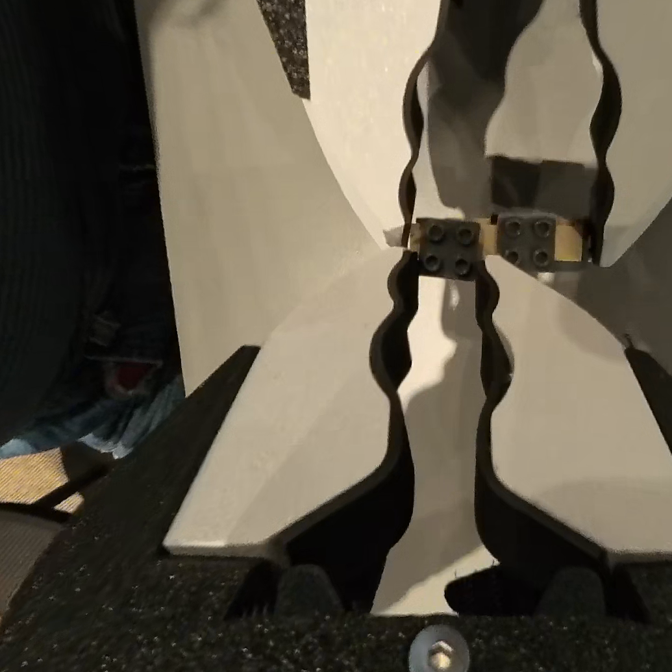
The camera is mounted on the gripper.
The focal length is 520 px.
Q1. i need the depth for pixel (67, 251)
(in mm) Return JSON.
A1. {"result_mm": 261}

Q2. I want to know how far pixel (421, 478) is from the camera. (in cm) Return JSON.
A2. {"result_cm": 22.6}

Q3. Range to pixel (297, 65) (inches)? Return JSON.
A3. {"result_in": 4.3}

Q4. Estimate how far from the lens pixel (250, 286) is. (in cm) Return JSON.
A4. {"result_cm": 23.3}

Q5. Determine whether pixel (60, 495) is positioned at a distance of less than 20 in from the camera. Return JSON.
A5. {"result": false}

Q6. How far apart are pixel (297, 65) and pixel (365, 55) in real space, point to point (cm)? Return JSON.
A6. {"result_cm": 1.5}

